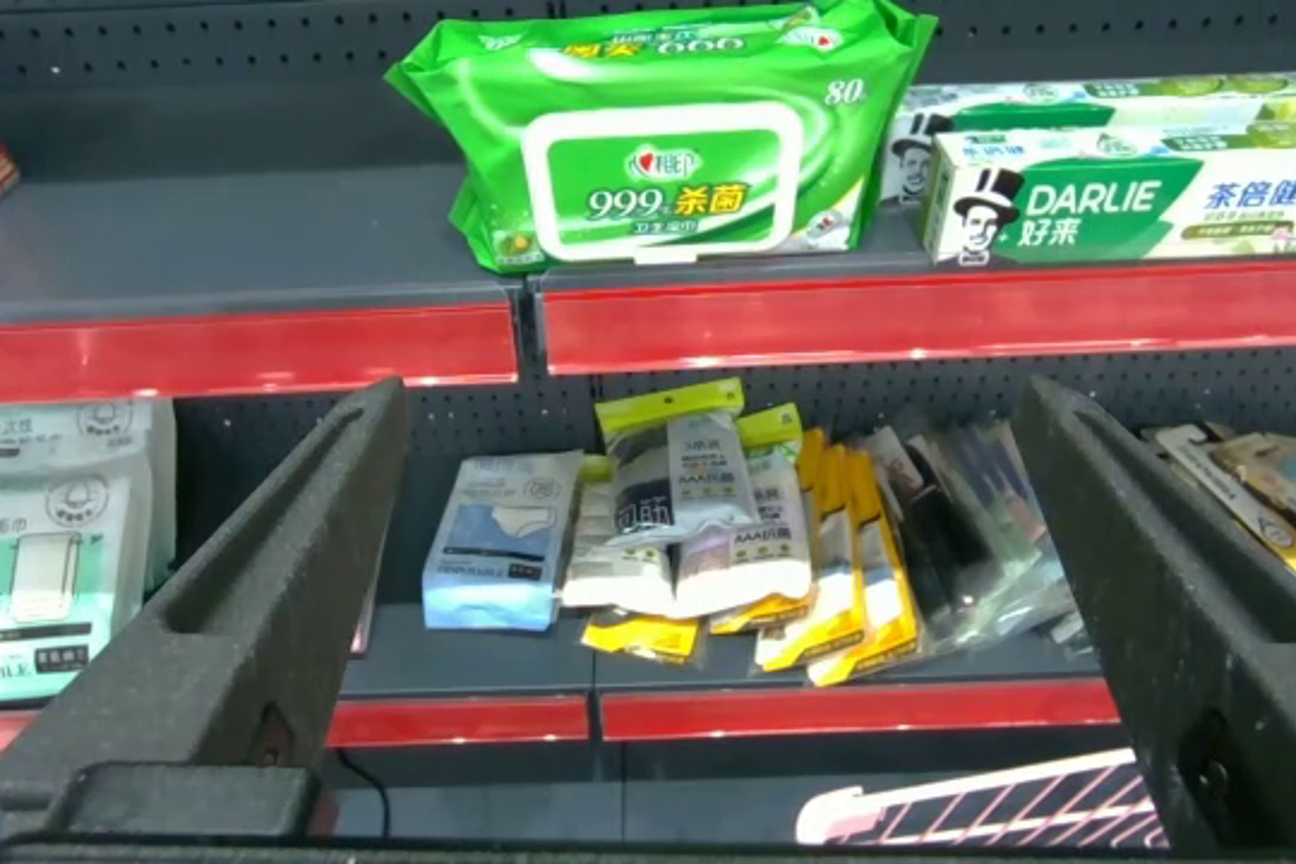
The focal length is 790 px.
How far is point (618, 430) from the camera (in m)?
0.845
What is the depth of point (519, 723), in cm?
72.8
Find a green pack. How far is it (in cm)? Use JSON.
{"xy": [1047, 195], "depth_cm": 37.2}
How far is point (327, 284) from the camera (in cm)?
39.9
